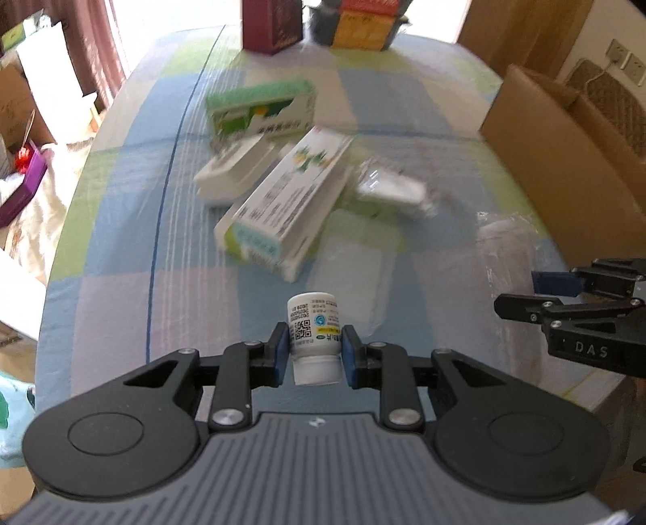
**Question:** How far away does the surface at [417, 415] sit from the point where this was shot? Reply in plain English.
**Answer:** From the lens, the surface at [417, 415] is about 6.1 cm away.

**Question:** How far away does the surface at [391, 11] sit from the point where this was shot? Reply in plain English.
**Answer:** From the lens, the surface at [391, 11] is about 38.7 cm away.

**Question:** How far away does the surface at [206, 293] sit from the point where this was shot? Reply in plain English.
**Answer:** From the lens, the surface at [206, 293] is about 21.8 cm away.

